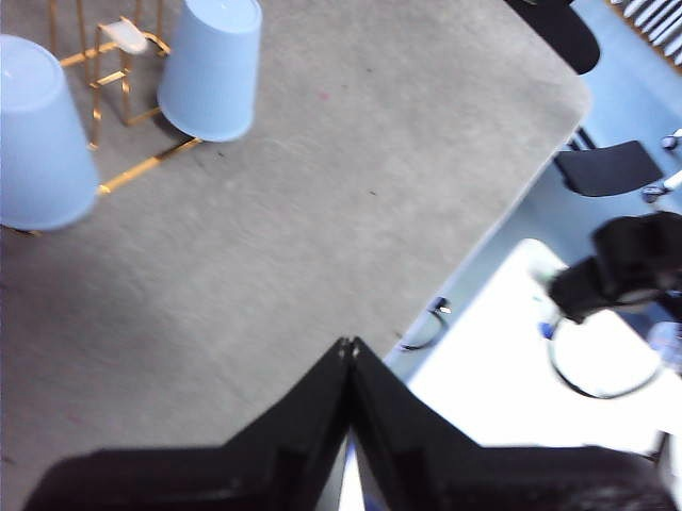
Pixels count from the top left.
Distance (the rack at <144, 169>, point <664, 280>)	49 cm
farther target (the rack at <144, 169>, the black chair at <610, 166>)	The black chair
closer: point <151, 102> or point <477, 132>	Point <151, 102>
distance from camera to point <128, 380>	37 cm
